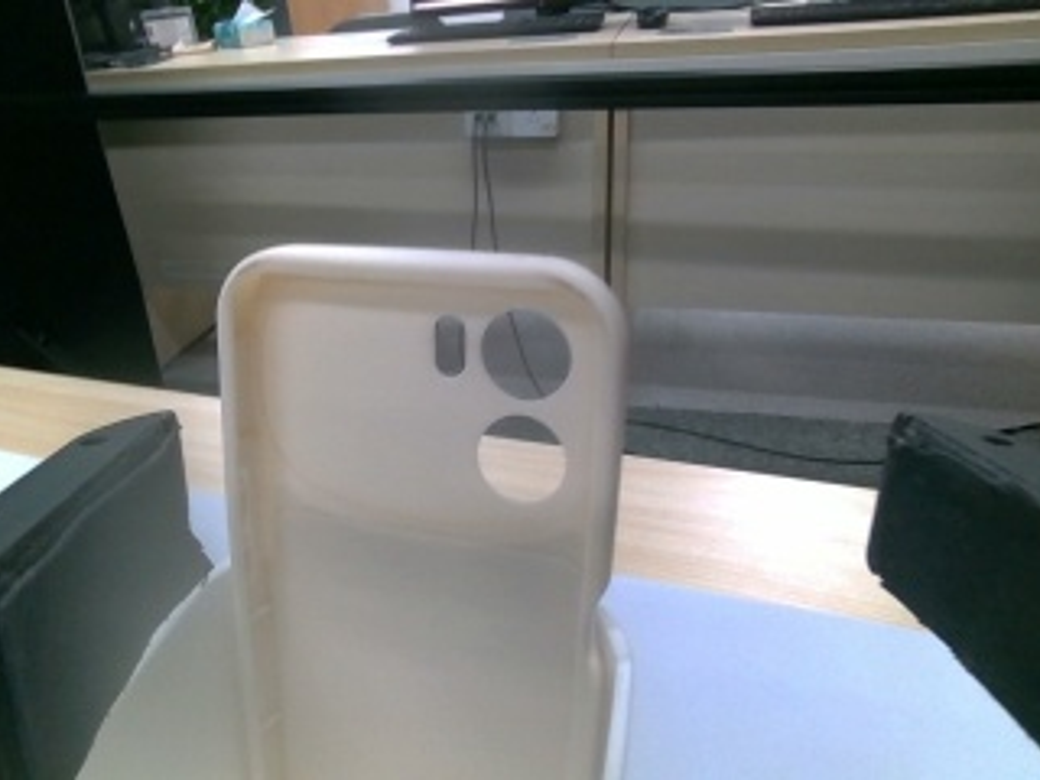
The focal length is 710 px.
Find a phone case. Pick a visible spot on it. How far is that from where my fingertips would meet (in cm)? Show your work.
Where the fingertips would meet: pixel (519, 429), depth ≈ 11.2 cm
Phone case: pixel (433, 664), depth ≈ 15.6 cm
Ahead = object depth − fingertip depth = 15.6 − 11.2 = 4.4 cm
Right of the fingertips ≈ -1.5 cm
Down from the fingertips ≈ 5.5 cm
Straight-line distance = √(ahead² + right² + down²) = √(4.4² + (-1.5)² + 5.5²) = 7.2 cm
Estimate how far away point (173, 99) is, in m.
1.057
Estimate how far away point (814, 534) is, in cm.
30.8
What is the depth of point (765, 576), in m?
0.287
